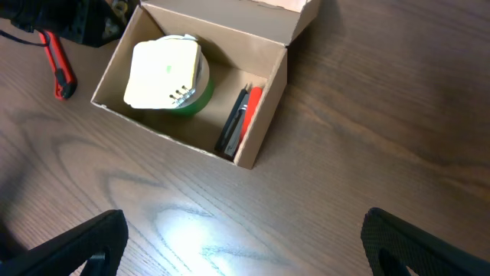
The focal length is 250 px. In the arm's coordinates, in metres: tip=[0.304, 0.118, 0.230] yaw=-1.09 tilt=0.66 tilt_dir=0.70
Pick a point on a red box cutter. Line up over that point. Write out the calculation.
Red box cutter: pixel (65, 80)
Going straight down, the gripper lands at: (274, 202)
Offset right in the image ≈ -0.338 m
Offset up in the image ≈ 0.191 m
Image right, in the arm's axes = (cos(yaw), sin(yaw)) = (cos(-1.09), sin(-1.09)) = (0.462, -0.887)
Image up, in the arm's axes = (-sin(yaw), cos(yaw)) = (0.887, 0.462)
Move = offset right × image right + offset up × image up = -0.338 × (0.462, -0.887) + 0.191 × (0.887, 0.462) = (0.013, 0.388) m
Goal = tip + move = (0.304, 0.118) + (0.013, 0.388) = (0.317, 0.506) m
Distance to move = √(0.013² + 0.388²) = 0.388 m
Lined up to begin with (within 0.02 m)? 0.388 ≥ 0.02, so no
